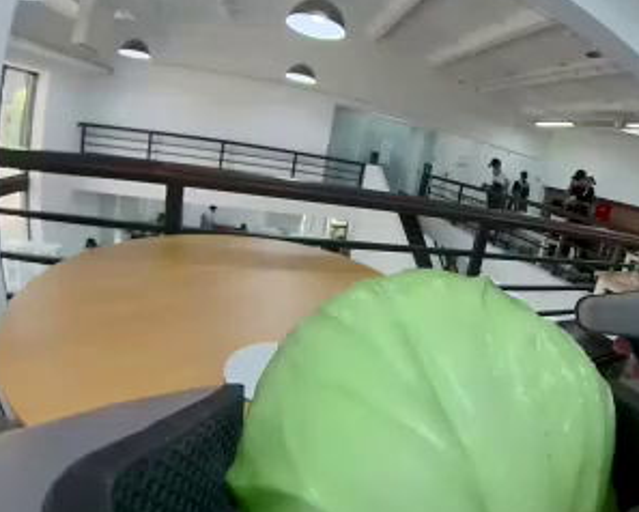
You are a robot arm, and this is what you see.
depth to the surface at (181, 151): 22.7 ft
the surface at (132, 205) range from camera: 22.3 ft
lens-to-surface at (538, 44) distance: 12.6 ft
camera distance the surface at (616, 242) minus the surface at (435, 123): -18.5 ft
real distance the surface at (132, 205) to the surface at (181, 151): 5.0 ft
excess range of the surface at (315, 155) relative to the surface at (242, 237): 20.0 ft
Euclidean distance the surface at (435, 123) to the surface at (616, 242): 21.5 ft
